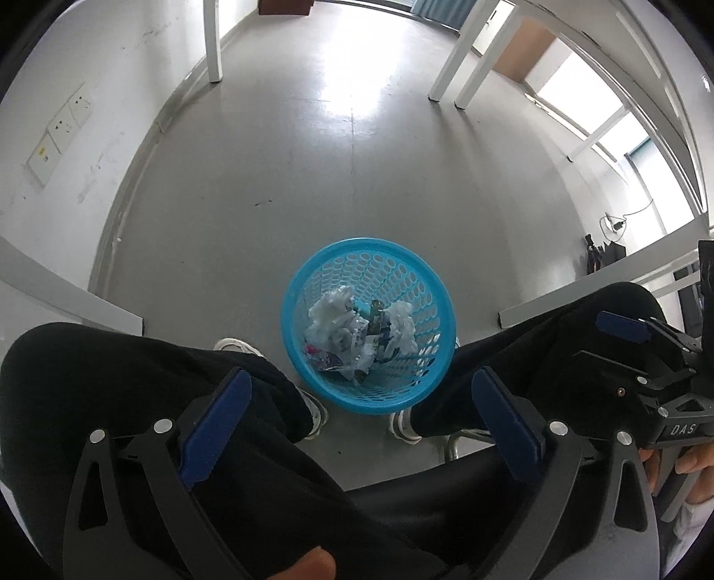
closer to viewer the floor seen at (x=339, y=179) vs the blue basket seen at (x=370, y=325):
The blue basket
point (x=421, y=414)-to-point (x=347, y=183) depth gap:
28.5 cm
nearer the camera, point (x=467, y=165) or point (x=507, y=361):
Point (x=507, y=361)
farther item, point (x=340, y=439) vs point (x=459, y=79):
Point (x=459, y=79)
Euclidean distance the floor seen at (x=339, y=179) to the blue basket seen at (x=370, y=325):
47.7 cm
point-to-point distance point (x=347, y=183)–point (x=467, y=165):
51.6 cm
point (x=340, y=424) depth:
57.3 cm
